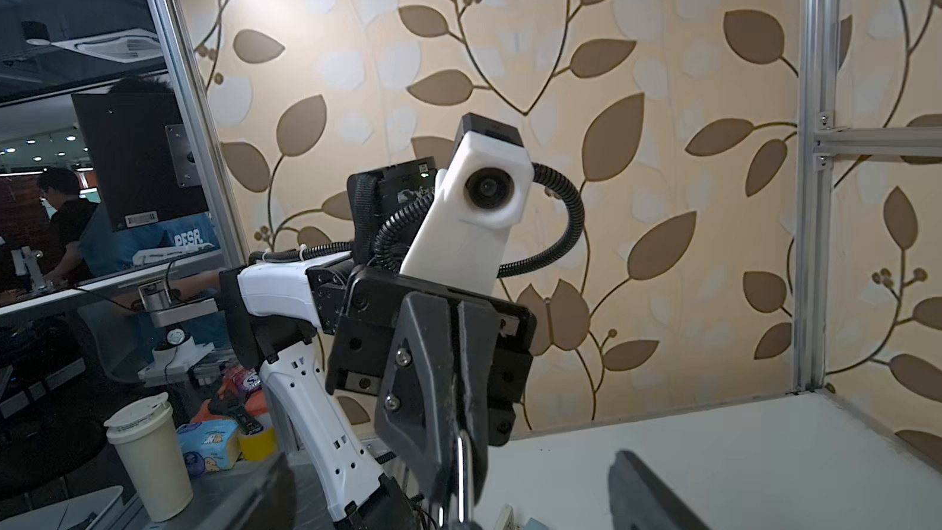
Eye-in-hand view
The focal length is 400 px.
axial distance tip to the silver shackle at (462, 458) ... 2.4 cm
sideways alignment to the silver shackle at (462, 458) ... 0.5 cm right
